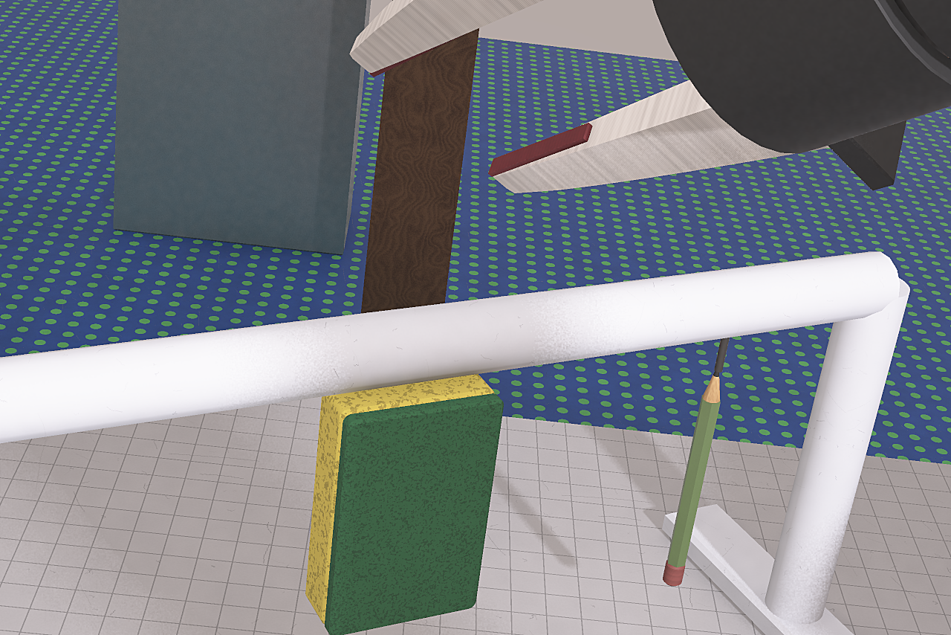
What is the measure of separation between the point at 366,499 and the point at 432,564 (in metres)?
0.043

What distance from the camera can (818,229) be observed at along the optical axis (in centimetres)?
357.6

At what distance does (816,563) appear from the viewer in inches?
27.00

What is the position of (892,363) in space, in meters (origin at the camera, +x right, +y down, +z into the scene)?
(0.776, 0.086, 3.034)

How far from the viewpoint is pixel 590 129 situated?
368 mm

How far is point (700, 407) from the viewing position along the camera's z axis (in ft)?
2.065

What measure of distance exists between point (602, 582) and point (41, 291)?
2.311 metres

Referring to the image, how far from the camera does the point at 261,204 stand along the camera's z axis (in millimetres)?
3111

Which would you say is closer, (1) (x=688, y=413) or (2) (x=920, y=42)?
(2) (x=920, y=42)

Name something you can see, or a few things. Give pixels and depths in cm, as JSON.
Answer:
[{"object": "sponge", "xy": [401, 502], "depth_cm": 54.7}]

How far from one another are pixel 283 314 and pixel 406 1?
259.1 centimetres

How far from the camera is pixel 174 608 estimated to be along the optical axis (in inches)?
26.65

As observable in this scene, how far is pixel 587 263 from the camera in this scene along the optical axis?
3.268 metres

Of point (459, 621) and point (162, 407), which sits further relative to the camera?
point (459, 621)

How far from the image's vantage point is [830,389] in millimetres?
654

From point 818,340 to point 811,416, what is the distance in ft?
8.098

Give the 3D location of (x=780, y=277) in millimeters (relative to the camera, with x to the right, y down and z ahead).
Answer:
(113, -15, 606)

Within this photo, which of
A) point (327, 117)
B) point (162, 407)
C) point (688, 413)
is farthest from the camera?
point (327, 117)
